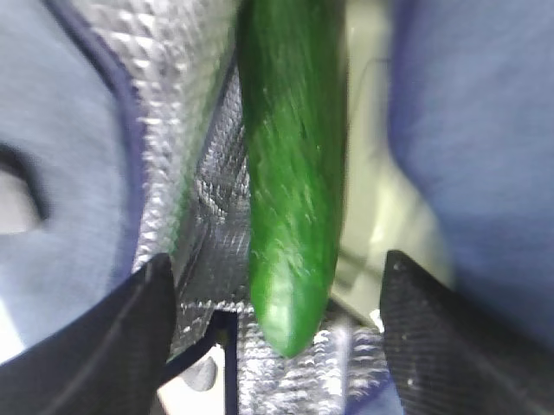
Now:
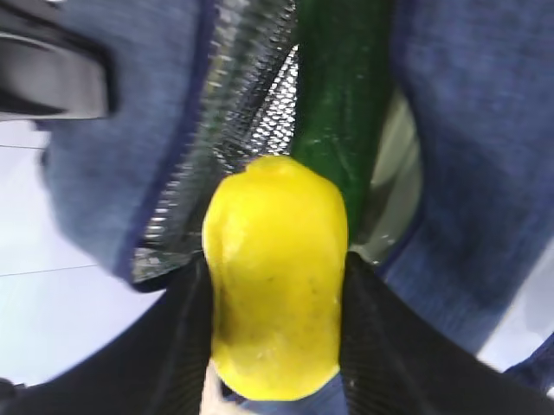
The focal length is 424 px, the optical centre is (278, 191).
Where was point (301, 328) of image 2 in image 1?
out of view
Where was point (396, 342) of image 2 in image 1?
on the gripper
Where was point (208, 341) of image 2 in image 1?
on the gripper
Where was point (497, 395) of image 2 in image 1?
on the gripper
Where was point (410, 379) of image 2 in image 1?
on the gripper
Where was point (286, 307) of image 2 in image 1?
out of view
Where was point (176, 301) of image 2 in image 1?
on the gripper
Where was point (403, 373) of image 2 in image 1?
on the gripper
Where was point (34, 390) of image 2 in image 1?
on the gripper
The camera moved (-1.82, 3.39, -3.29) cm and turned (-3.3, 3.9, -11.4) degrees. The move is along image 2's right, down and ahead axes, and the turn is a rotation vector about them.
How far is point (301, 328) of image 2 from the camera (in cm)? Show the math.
Same point in image 1: out of view, so can't triangulate
Depth ≈ 10.0 cm
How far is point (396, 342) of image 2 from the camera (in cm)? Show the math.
Same point in image 1: it moves with the camera, so can't triangulate
Depth ≈ 7.5 cm
